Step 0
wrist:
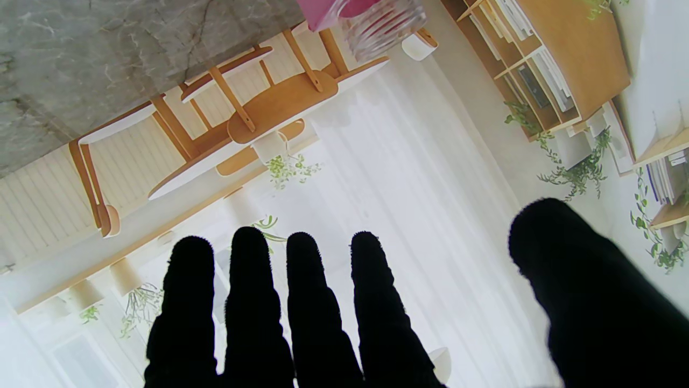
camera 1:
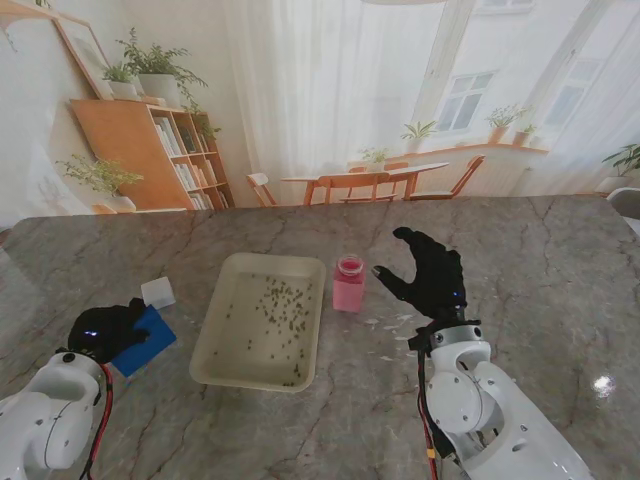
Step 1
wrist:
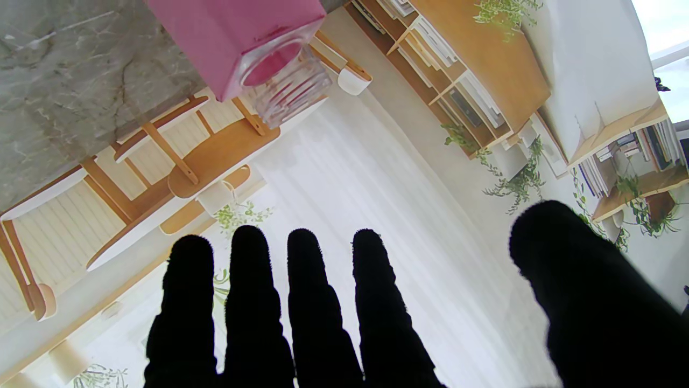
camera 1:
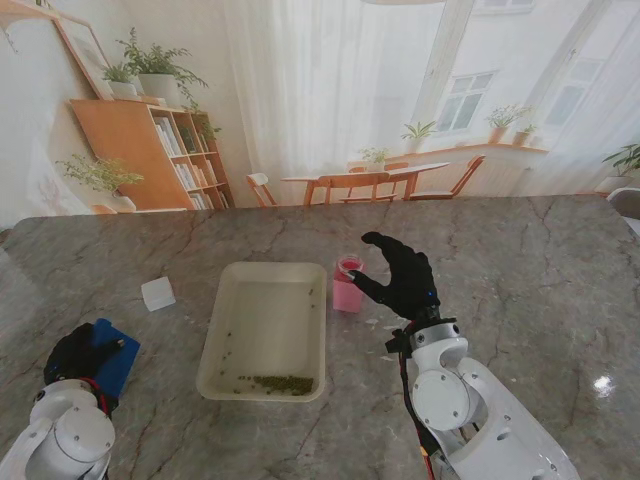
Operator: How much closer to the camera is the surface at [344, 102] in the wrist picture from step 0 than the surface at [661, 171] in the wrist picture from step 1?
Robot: 320 mm
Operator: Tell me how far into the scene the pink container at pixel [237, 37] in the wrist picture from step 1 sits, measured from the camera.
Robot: 128 mm
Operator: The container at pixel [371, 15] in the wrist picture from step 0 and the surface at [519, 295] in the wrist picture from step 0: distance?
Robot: 470 mm
